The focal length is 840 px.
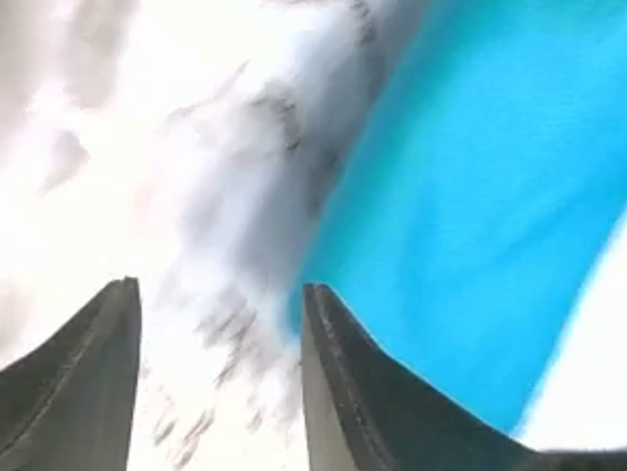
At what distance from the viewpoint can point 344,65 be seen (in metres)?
0.228

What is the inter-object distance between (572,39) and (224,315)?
0.114 metres

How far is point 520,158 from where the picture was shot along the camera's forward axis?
8.43 inches

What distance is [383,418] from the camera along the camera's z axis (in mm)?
89

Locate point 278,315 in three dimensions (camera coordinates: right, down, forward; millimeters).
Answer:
(-10, 22, 239)

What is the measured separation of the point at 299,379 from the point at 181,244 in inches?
2.34

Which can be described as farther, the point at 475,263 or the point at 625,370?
the point at 625,370

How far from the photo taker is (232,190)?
0.725 feet

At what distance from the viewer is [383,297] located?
0.211m

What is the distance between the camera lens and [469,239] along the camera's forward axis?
21.5 centimetres

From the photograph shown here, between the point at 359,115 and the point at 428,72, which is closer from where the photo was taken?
the point at 428,72

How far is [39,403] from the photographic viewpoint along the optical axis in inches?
3.56

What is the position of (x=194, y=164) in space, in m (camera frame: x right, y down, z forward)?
(-0.031, -0.018, 0.213)

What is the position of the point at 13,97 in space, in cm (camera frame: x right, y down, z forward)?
(-6.8, -3.1, 18.5)

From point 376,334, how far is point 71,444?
12.8 centimetres

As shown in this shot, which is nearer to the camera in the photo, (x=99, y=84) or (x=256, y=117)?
(x=99, y=84)

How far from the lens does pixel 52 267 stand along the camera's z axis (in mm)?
201

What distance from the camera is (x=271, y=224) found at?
230 millimetres

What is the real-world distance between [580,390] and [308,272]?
15.4 cm

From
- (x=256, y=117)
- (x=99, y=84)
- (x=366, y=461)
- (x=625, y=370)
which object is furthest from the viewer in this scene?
(x=625, y=370)

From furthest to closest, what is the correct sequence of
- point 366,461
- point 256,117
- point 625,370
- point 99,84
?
point 625,370
point 256,117
point 99,84
point 366,461

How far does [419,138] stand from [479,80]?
20 millimetres

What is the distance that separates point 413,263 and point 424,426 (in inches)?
4.96
